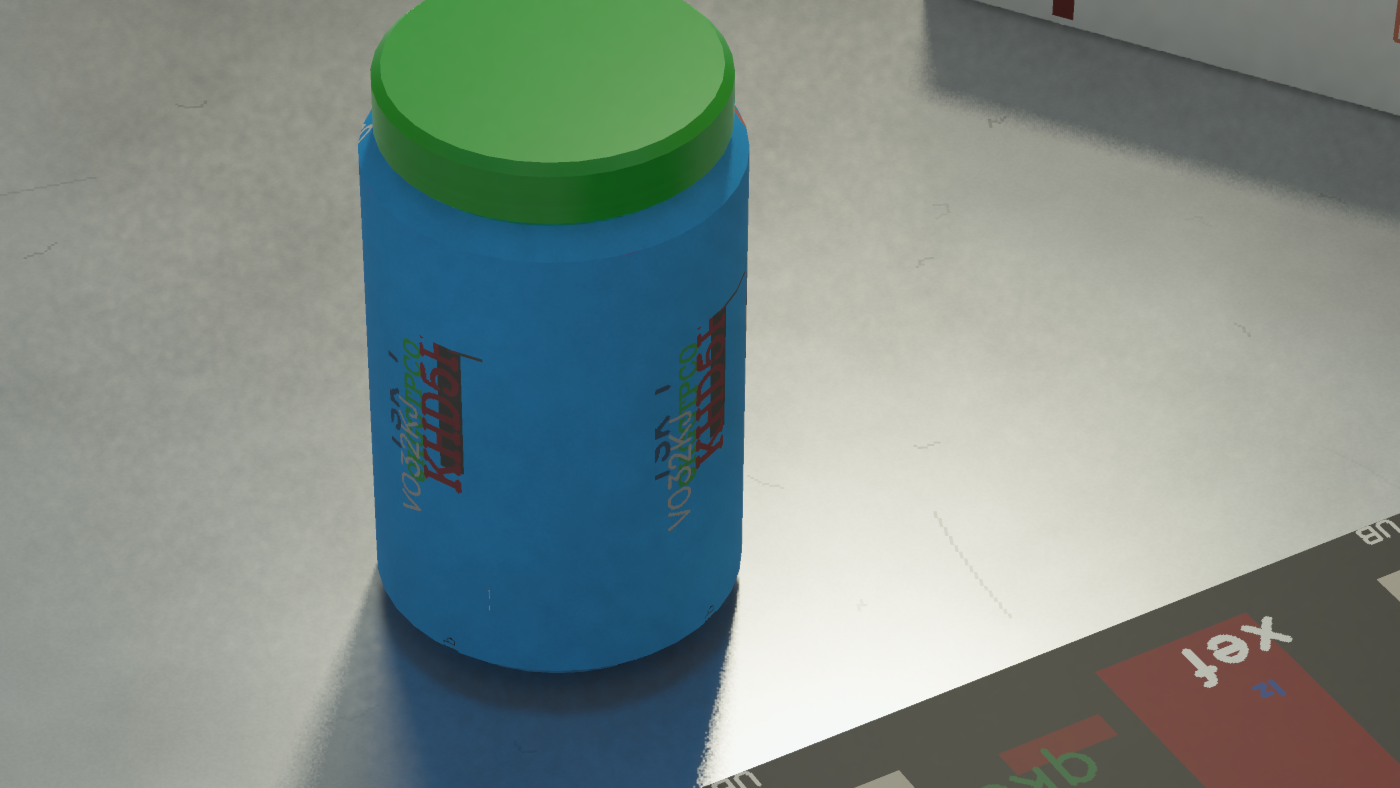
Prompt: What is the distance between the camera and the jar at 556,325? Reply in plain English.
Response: The camera is 88.8 centimeters from the jar at 556,325.

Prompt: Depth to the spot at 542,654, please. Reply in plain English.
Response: About 94.1 centimeters from the camera.

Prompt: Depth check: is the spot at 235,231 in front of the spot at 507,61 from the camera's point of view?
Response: No.

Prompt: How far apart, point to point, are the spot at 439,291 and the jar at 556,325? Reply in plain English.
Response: That's roughly 2.4 centimeters.

